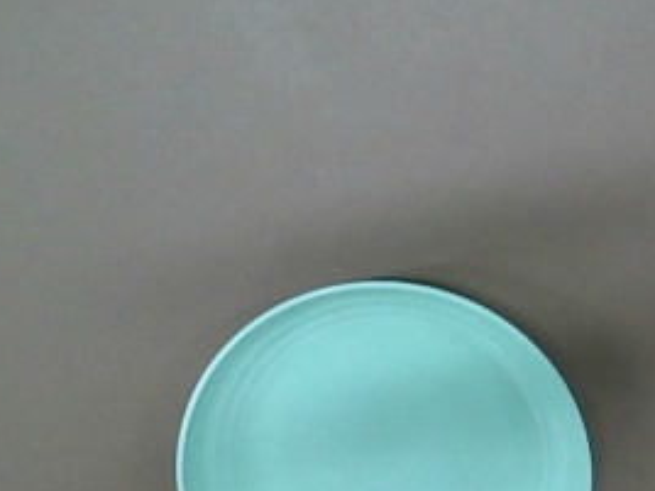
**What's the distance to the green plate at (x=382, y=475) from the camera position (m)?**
0.466m

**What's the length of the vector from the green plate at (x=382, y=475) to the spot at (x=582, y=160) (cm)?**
18.2cm

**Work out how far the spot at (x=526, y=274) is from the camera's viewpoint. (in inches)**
17.5in

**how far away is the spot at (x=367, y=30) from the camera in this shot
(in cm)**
43.6cm

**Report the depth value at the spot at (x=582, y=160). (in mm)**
432mm

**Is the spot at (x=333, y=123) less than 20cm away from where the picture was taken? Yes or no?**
no

